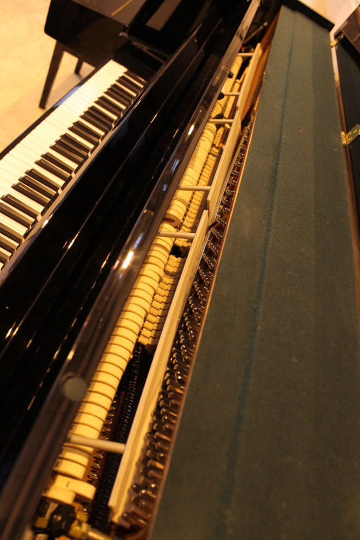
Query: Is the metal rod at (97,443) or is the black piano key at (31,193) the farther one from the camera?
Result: black piano key
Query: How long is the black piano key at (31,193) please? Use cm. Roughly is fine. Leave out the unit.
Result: 9
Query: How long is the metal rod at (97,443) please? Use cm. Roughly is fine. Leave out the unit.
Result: 9
